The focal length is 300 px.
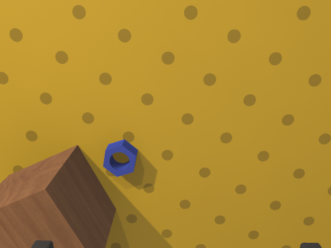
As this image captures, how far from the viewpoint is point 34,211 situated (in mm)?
123

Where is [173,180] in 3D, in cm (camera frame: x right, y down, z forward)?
(0.5, 3.1, 16.8)

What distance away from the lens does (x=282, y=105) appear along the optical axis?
15.2cm

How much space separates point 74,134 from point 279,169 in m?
0.113

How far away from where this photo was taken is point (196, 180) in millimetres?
167

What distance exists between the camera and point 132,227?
7.03 inches

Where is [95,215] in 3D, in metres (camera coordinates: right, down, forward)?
(-0.035, 0.045, 0.149)

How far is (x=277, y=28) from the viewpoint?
140 millimetres

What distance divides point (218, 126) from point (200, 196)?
0.141 feet

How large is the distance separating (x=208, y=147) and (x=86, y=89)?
2.77 inches

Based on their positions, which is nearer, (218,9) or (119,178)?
(218,9)

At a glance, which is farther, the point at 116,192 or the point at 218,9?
the point at 116,192

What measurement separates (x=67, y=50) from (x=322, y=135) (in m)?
0.137

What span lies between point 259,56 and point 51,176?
111 millimetres

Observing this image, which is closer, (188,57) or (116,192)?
(188,57)

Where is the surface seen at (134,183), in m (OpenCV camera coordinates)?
(-0.018, 0.034, 0.169)

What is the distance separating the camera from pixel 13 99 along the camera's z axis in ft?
0.504

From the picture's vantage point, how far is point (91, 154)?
0.163m

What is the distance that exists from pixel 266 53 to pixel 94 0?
84 millimetres

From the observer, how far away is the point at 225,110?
0.504ft

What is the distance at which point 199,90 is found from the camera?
0.151 m
